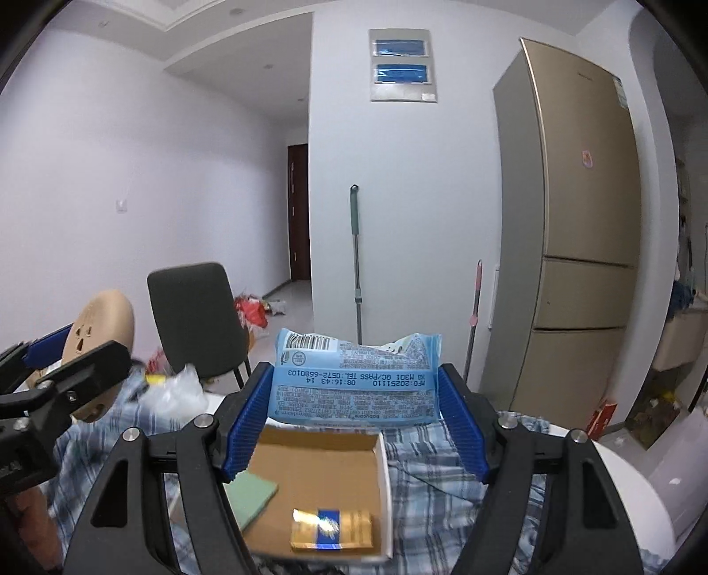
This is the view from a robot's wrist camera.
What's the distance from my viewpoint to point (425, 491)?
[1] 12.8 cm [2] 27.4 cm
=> [2]
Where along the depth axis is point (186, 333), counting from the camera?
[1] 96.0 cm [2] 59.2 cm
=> [1]
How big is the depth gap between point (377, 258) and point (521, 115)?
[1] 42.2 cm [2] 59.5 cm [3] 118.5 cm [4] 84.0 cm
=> [2]
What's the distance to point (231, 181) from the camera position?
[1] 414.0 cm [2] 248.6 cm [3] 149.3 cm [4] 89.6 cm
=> [2]
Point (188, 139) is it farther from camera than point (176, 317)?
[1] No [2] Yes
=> [2]
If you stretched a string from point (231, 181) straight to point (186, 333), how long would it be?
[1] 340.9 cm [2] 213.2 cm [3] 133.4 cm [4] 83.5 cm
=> [2]
